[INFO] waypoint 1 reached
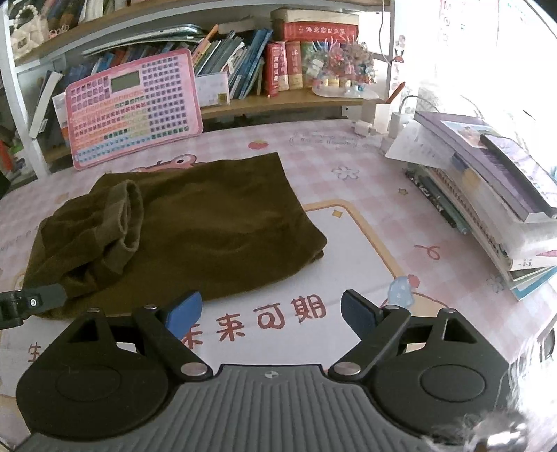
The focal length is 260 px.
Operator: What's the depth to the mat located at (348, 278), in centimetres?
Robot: 24.6 centimeters
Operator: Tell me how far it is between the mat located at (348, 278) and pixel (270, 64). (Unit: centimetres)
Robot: 53.5 centimeters
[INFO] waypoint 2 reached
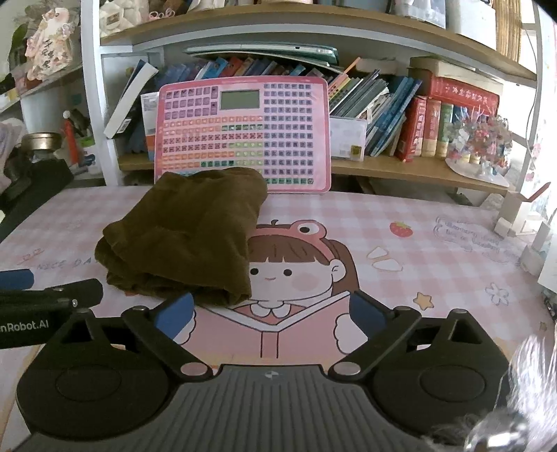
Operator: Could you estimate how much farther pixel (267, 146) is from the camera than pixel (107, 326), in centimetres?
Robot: 35.5 centimeters
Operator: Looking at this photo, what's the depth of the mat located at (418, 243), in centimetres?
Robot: 32.1 centimeters
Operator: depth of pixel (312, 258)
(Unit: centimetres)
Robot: 30.5 centimeters
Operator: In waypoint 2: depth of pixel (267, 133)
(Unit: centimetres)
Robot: 42.1 centimeters
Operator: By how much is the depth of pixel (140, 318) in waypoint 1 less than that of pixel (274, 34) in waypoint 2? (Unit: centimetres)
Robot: 34.0 centimeters
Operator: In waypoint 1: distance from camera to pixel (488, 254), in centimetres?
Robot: 24.6 centimeters
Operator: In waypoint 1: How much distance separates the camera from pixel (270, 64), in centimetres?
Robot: 53.0 centimeters
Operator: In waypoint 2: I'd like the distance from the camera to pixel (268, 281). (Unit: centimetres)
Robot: 27.4 centimeters
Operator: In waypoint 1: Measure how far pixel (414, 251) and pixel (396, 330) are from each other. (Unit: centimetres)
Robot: 23.1 centimeters
